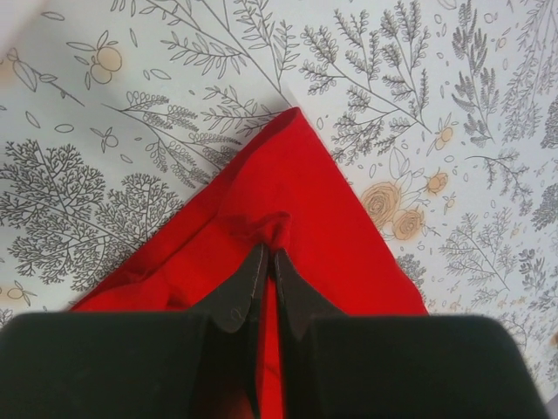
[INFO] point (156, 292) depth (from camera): 19.2 centimeters
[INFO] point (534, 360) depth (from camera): 52.7 centimeters
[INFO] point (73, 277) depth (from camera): 18.5 centimeters
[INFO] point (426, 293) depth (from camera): 32.6 centimeters
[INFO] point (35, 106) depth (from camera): 14.6 centimeters
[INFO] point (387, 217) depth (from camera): 25.9 centimeters
